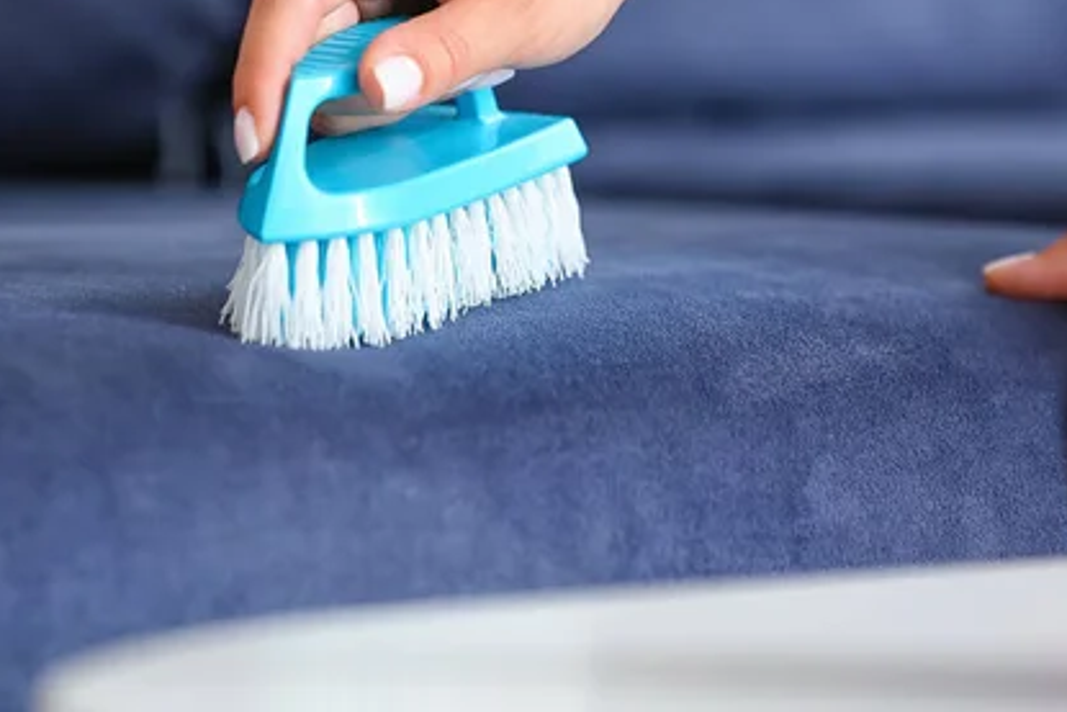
How far off is the blue plastic brush at 399,214 from whoever took this picture (meters)?
0.949
